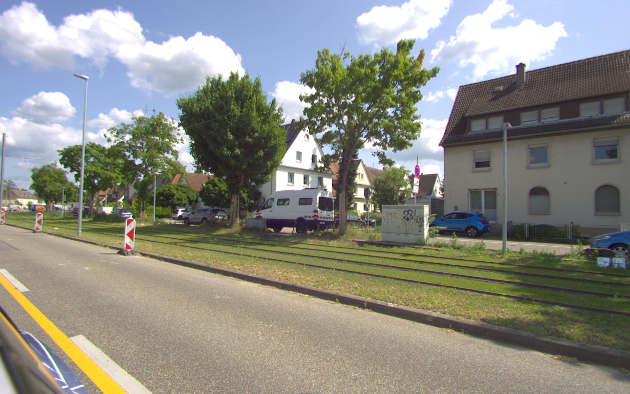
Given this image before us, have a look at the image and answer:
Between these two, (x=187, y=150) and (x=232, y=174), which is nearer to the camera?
(x=232, y=174)

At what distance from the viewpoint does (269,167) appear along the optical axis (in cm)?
2154

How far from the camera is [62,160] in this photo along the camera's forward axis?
43.6 meters

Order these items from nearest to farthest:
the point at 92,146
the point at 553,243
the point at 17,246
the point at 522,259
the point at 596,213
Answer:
1. the point at 522,259
2. the point at 17,246
3. the point at 553,243
4. the point at 596,213
5. the point at 92,146

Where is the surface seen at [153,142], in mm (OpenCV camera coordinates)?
(-18154, -5971, 37898)

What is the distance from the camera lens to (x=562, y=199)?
20.5 metres

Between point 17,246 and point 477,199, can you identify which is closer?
point 17,246

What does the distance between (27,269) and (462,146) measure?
25157 millimetres

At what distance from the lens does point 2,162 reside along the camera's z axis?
1527 inches

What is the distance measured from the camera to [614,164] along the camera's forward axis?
62.4 ft

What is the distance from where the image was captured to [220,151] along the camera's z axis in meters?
20.7

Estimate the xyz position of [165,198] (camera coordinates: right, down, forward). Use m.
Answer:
(-21.89, 0.38, 49.40)

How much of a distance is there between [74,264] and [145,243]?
5763 mm

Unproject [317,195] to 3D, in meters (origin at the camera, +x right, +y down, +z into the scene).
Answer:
(0.44, -0.02, 19.14)

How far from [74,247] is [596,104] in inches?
1140

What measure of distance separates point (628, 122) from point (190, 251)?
78.3 feet

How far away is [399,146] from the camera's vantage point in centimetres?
1814

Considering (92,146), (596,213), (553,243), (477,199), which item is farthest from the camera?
(92,146)

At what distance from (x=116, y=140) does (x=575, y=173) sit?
38.5 meters

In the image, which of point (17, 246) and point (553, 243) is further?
point (553, 243)

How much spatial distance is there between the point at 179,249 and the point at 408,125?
40.8 ft

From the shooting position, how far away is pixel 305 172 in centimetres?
4134

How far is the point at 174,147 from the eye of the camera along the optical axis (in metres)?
35.9
